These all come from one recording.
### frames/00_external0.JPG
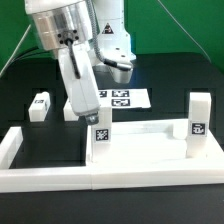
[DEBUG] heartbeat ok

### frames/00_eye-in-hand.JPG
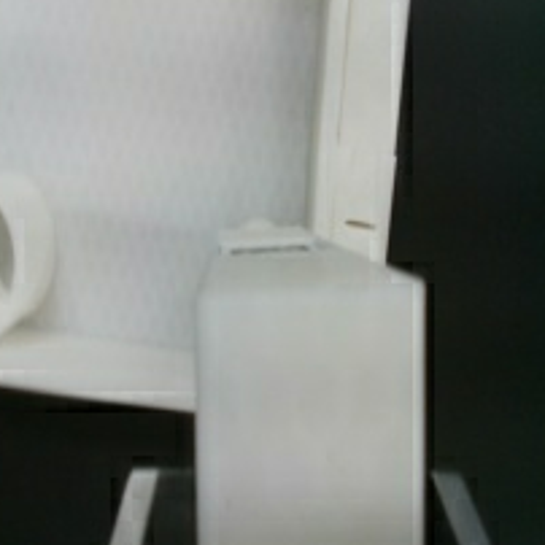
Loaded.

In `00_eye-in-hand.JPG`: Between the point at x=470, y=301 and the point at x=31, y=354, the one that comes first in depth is the point at x=31, y=354.
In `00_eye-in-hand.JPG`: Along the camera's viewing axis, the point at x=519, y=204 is 18.7 cm out.
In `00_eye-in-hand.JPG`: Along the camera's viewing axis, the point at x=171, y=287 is 18.3 cm out.
